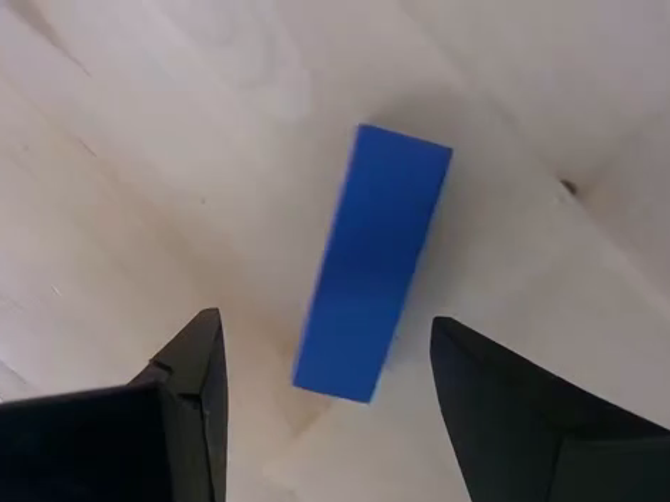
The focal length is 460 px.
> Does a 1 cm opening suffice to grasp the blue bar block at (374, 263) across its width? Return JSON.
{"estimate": false}
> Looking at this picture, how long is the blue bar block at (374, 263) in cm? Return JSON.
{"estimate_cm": 7.2}
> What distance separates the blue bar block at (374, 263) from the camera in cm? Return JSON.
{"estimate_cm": 11.9}
